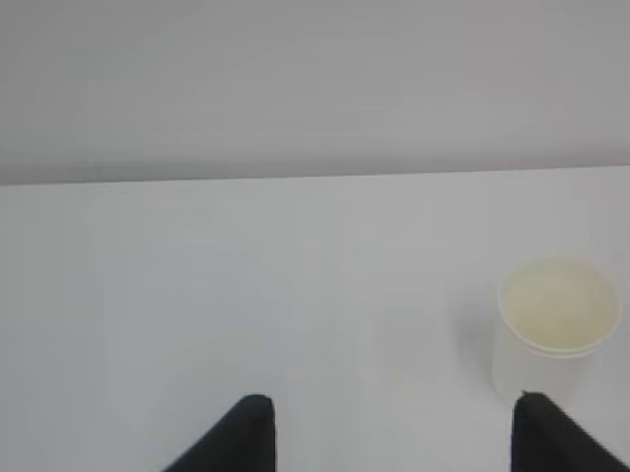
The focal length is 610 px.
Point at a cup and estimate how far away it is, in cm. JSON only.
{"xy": [559, 305], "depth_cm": 37.1}
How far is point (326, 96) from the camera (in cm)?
50.6
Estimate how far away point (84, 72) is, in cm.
48.5
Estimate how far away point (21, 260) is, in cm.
48.3
